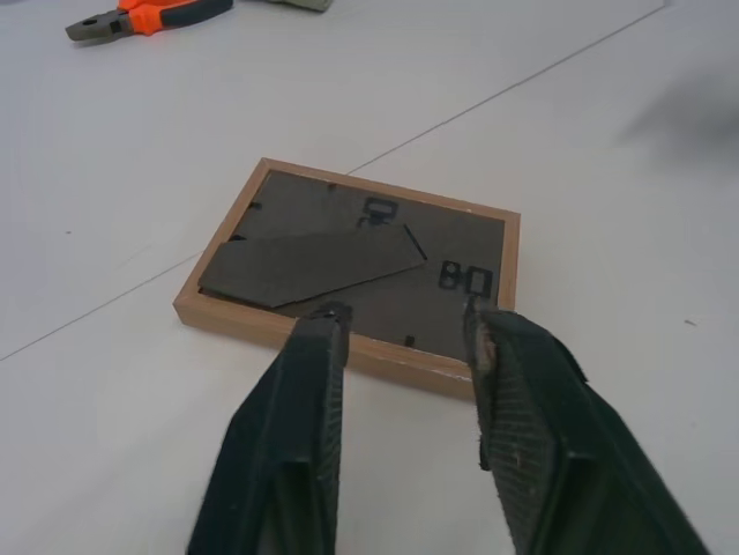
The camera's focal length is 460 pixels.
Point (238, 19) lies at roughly 0.384 meters from the camera.
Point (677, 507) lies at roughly 0.059 meters from the camera.
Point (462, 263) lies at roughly 0.213 meters from the camera.
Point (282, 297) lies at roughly 0.194 meters from the camera.
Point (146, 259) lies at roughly 0.236 meters from the camera.
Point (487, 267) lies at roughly 0.212 meters from the camera.
